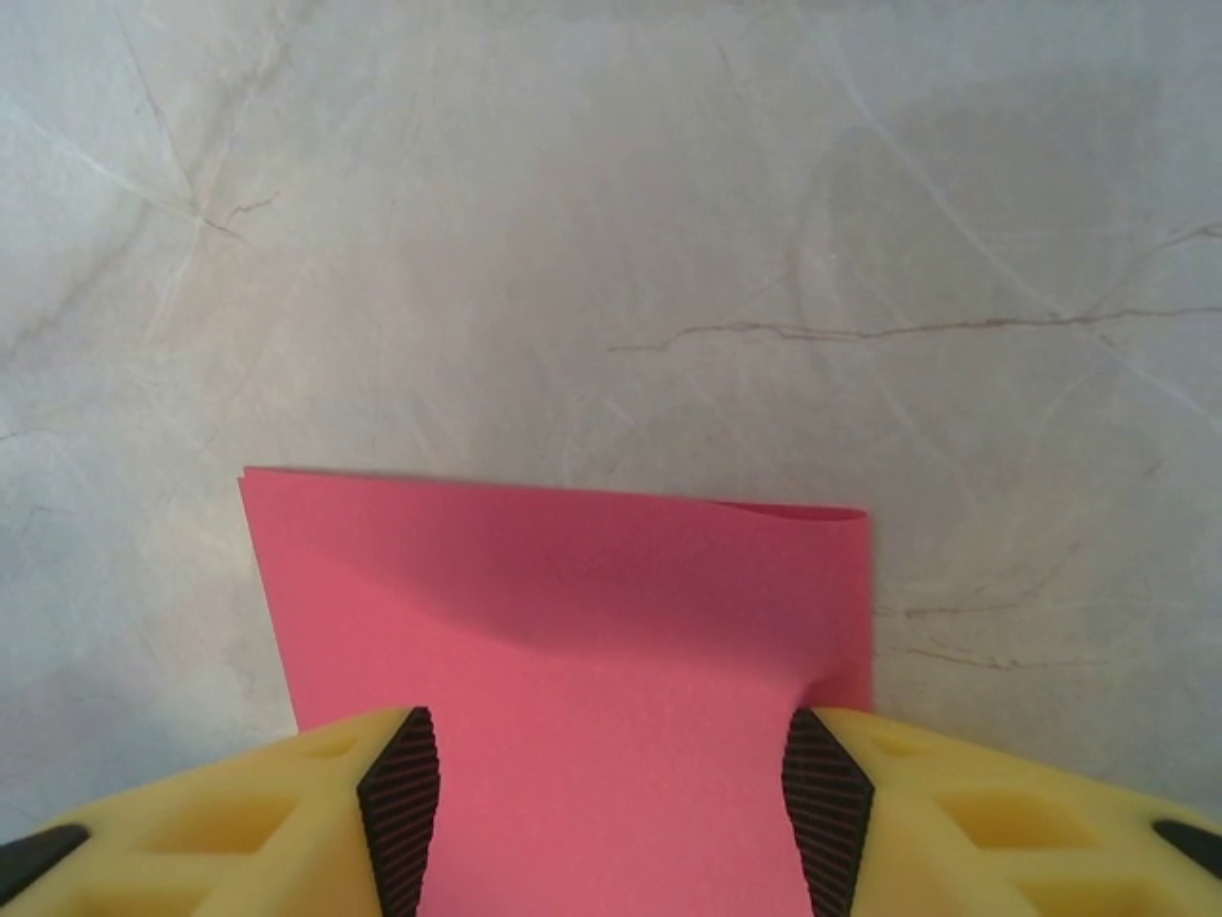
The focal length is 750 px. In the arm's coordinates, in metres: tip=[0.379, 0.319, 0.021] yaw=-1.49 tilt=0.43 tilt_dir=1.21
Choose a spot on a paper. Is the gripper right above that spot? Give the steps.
Paper: at (573, 631)
Going straight down, the gripper lands at: (639, 705)
Gap right in the picture: about -0.009 m
Gap up in the picture: about 0.009 m
Picture right, in the arm's axes = (cos(yaw), sin(yaw)) = (cos(-1.49), sin(-1.49)) = (0.081, -0.997)
Picture up, in the arm's axes = (-sin(yaw), cos(yaw)) = (0.997, 0.081)
Move = gap right * picture right + gap up * picture up = -0.009 * (0.081, -0.997) + 0.009 * (0.997, 0.081) = (0.008, 0.010) m
Target = tip + move = (0.379, 0.319) + (0.008, 0.010) = (0.387, 0.329) m
Distance to move = sqrt(0.008^2 + 0.010^2) = 0.013 m
Lined up (within 0.02 m)? 0.013 < 0.02, so yes
